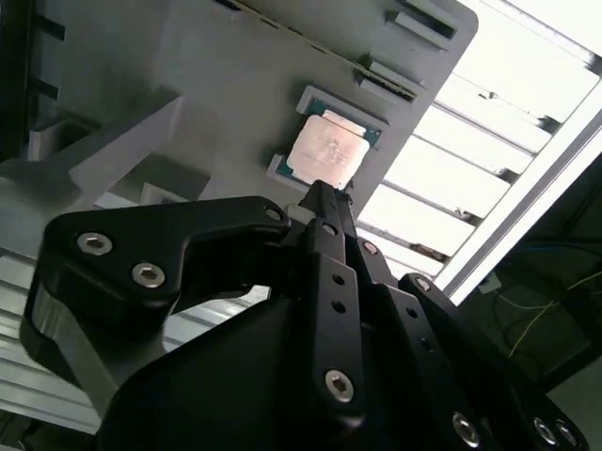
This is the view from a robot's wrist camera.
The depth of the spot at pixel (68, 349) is 0.071 meters.
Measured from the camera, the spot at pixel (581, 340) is 1.459 meters away.
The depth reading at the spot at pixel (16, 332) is 0.369 meters.
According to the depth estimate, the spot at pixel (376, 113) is 0.234 meters from the camera.
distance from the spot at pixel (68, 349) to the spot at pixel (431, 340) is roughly 0.077 meters
